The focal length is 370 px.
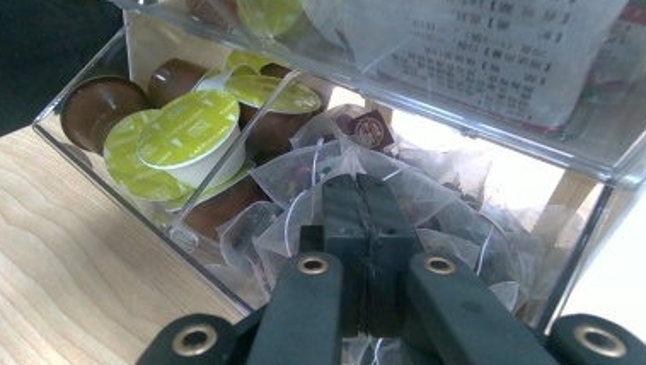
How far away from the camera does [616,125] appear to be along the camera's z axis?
0.293ft

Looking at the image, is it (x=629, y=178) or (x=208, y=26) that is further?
(x=208, y=26)

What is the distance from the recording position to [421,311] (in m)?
0.06

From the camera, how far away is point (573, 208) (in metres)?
0.20

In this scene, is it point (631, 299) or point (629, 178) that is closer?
point (629, 178)

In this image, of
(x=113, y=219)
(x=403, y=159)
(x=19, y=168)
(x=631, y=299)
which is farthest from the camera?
(x=19, y=168)

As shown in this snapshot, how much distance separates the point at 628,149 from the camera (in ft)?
0.31

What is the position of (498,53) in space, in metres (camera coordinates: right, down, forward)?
(0.041, -0.030, 0.086)

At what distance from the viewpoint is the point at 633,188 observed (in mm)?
99

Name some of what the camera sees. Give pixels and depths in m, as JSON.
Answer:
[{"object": "tea bags", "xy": [437, 202], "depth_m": 0.155}]

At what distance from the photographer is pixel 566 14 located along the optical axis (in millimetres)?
70

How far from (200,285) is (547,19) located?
211mm

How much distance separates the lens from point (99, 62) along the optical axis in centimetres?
22.2

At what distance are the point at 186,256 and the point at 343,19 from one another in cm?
10.1

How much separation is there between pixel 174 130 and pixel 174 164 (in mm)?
24

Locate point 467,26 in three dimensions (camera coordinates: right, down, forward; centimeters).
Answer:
(3.4, -3.6, 8.5)

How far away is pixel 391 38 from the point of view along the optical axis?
108 millimetres

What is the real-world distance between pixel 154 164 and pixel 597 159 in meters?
0.16
